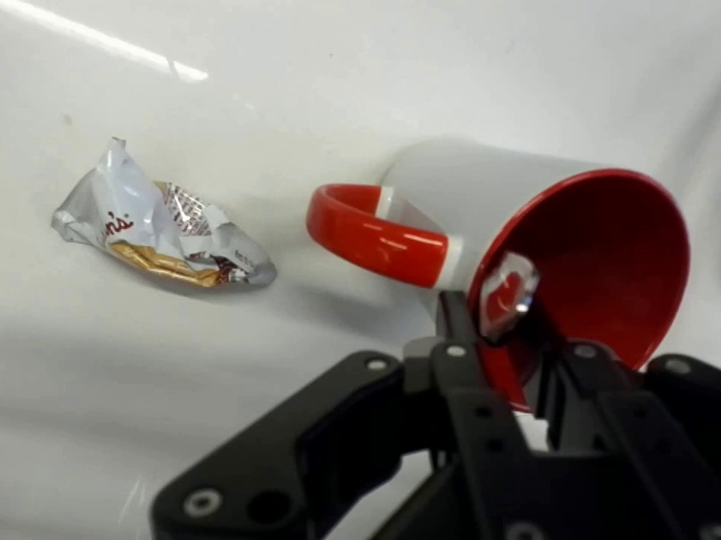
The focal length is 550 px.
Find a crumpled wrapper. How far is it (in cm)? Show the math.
Location: (156, 218)
Edges: (80, 180), (225, 284)
Size in pixels = √((225 − 80)² + (284 − 180)²) = 178 px
Physical size ≈ 7.0 cm
Depth = focal length × physical size ÷ size in pixels = 550 × 7.0 ÷ 178 = 21.6 cm
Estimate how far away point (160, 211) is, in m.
0.230
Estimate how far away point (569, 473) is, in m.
0.091
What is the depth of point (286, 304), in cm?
28.6
